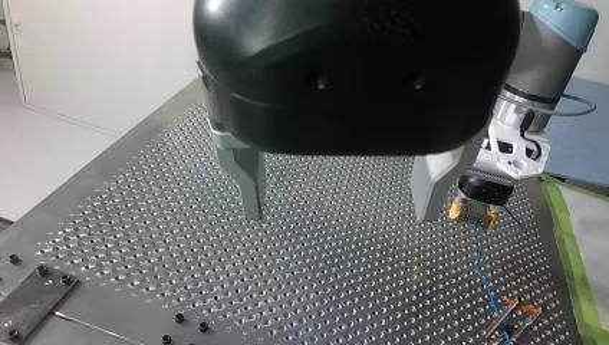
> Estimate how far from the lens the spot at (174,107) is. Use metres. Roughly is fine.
About 0.88 metres
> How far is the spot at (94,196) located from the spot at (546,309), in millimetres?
About 692 millimetres
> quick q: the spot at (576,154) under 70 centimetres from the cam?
No
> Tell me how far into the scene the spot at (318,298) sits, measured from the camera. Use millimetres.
About 581 millimetres
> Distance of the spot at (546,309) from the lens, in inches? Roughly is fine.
About 26 inches
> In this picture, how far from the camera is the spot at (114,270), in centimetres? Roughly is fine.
About 54 centimetres
